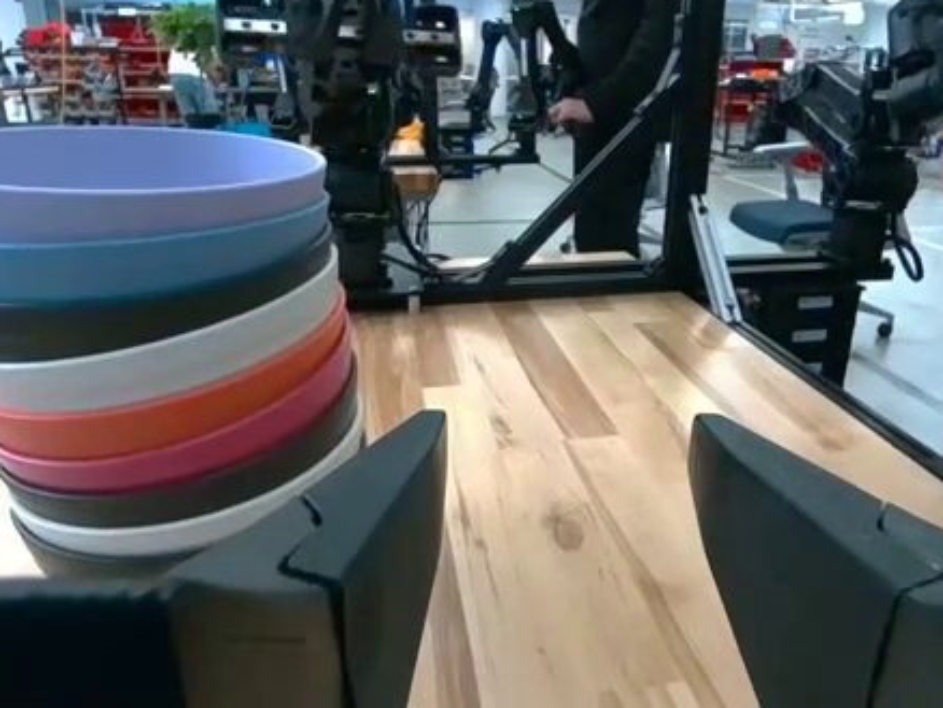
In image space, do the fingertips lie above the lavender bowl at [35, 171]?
no
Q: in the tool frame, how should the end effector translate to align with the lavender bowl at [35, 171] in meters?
left by 0.216 metres, then up by 0.017 metres
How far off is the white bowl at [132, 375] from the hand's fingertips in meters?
0.178 metres
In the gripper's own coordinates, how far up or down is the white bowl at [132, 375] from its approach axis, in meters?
down by 0.036 metres
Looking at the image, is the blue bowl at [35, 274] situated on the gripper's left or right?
left
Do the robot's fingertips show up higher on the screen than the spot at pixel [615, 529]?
yes
